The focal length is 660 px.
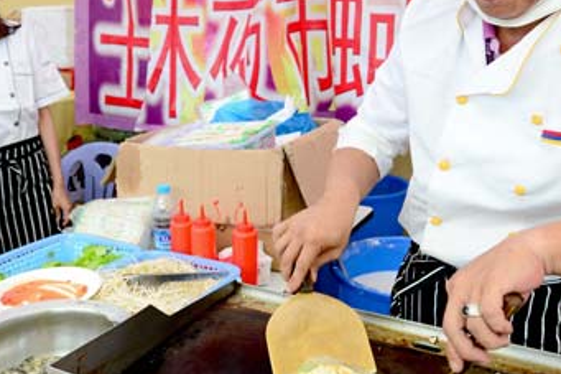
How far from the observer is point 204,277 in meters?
1.83

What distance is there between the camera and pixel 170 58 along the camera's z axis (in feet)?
11.1

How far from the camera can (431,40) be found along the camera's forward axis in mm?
1483

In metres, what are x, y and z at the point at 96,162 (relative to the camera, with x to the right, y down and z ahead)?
(-1.08, -0.15, 3.84)

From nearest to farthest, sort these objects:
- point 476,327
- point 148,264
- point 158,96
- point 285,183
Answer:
1. point 476,327
2. point 148,264
3. point 285,183
4. point 158,96

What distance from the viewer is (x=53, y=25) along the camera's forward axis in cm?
430

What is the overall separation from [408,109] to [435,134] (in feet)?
0.34

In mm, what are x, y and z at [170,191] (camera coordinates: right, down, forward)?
(-391, 16, 2349)

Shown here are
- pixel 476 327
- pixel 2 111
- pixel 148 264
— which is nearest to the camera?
pixel 476 327

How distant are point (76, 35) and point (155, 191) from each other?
1.90m

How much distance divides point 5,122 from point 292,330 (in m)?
2.24

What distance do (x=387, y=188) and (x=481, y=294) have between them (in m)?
2.22

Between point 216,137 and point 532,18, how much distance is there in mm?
1393

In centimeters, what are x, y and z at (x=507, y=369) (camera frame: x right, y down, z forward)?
(39, 31, 118)

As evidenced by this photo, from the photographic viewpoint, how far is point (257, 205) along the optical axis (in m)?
2.30

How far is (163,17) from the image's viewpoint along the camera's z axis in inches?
132

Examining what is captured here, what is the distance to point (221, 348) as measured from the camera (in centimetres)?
127

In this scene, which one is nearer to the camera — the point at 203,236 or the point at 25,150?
the point at 203,236

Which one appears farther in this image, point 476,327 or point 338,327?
point 338,327

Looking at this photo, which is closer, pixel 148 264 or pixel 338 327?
pixel 338 327

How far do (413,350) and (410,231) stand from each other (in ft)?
1.45

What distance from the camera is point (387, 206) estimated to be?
2935mm

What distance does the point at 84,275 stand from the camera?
5.96ft
